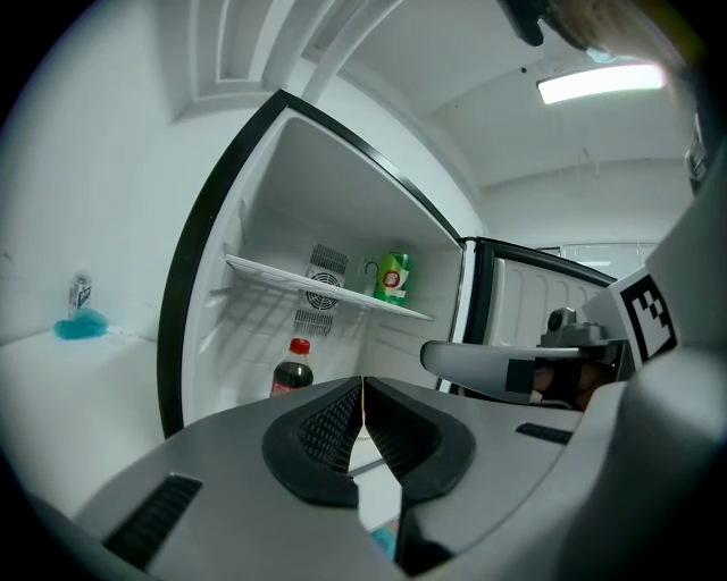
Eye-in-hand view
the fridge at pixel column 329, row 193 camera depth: 24.3 centimetres
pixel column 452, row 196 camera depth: 138.9 centimetres
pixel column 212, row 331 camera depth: 15.6 centimetres
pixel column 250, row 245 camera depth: 27.8 centimetres
